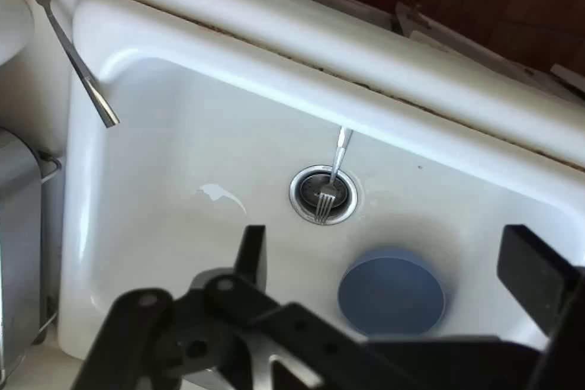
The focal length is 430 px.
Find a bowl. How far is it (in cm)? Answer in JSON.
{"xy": [392, 296], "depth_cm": 74.3}
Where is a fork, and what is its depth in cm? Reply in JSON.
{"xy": [80, 66], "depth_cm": 45.1}
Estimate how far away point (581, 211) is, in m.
0.440
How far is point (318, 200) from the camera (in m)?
0.744
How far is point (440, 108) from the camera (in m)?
0.425
